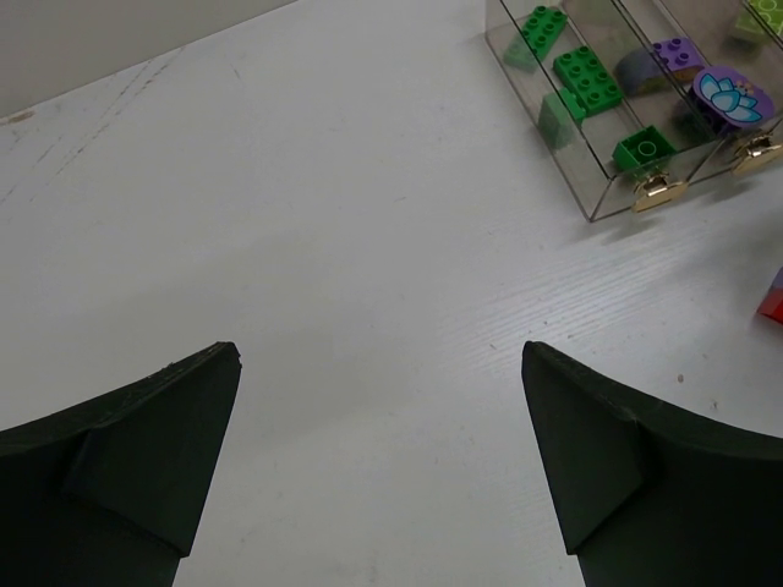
If a line-scan sensor read this frame column by column starting from the right edge, which would it capture first, the purple lego at <732, 104> or the green brick at <545, 25>?
the purple lego
A graduated filter darkens the photo progressively toward its bottom edge. Which of the green lego at <580, 70> or the brass latch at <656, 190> gets darkened more?
the brass latch
Which way should the wrist camera pan, right or left, to bring the brass latch to the middle of the image?
right
Which direction in the picture, left or right, would the brass latch travel if it were pushed directly away from the gripper?
right
Would the green brick at <545, 25> have to shift right in the image to move horizontally toward the purple lego at <732, 104>?
yes
When a scanner sweeps this picture from top to bottom, does it reach the brass latch later than the green lego at <580, 70>?
yes
